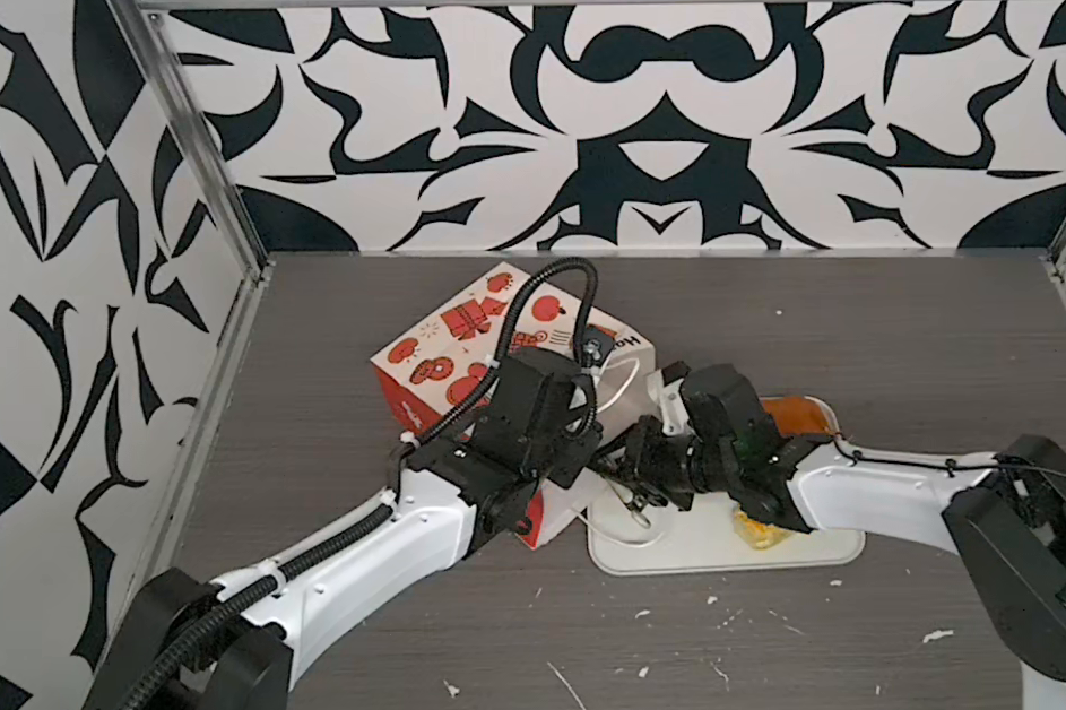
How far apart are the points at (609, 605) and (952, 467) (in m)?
0.444
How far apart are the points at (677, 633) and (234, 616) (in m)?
0.531
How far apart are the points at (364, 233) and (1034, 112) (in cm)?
93.2
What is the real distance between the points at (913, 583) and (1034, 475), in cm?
39.6
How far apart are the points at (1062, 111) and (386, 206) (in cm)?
91.4
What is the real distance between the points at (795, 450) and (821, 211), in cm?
58.6
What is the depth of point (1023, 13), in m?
1.000
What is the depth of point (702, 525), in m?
0.949
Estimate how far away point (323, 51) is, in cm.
103.0
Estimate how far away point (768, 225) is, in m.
1.248
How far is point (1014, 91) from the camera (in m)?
1.075
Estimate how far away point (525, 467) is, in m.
0.686
